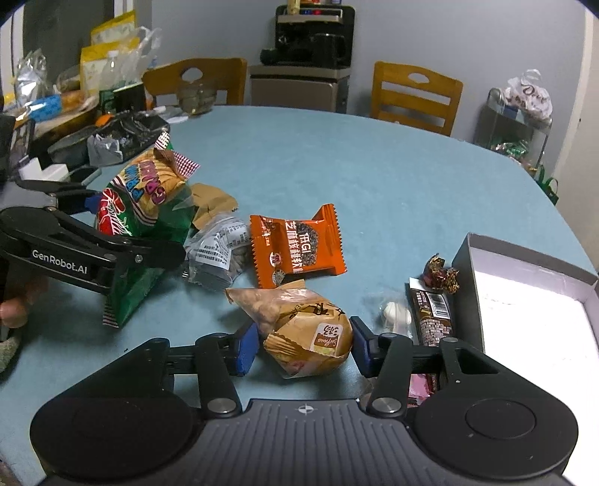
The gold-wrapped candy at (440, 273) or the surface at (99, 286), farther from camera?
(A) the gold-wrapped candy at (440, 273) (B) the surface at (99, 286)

(A)

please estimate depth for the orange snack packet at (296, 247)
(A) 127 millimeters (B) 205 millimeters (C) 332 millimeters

(B)

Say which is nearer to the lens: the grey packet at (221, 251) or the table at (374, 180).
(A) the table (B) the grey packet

(B)

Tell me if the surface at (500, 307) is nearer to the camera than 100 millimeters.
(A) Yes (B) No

(B)

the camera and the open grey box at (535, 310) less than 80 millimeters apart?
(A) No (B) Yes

(A)

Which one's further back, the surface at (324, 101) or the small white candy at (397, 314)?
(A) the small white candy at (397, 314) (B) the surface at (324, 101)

(B)

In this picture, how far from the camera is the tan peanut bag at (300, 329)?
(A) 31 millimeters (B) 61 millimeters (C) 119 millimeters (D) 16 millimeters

(C)

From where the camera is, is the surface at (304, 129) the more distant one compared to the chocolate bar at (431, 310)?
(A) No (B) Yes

(B)

